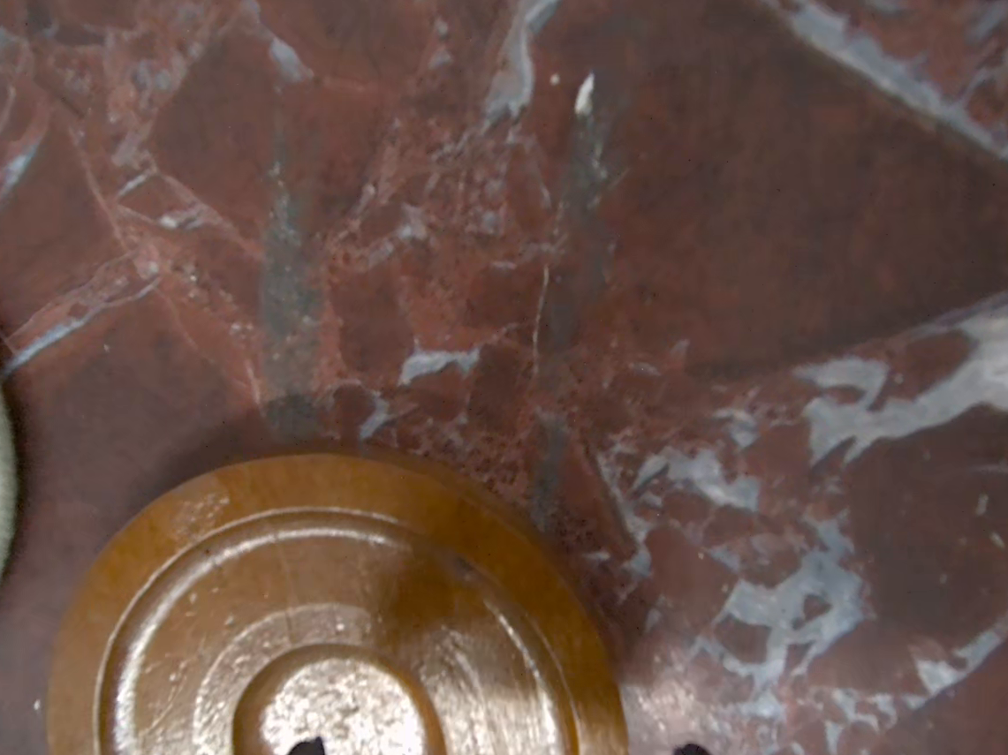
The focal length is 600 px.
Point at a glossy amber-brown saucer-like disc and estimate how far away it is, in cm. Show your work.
Position in the image: (331, 596)
Edges: (50, 697), (620, 709)
Size in the image = √((620 - 50)² + (709 - 697)²) = 570 px
True size ≈ 10.6 cm
Distance from the camera = focal length × true size / size in the image = 600 × 10.6 / 570 = 11.2 cm
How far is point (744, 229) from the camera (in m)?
0.101
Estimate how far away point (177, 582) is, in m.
0.107
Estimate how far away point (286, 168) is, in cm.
10.4
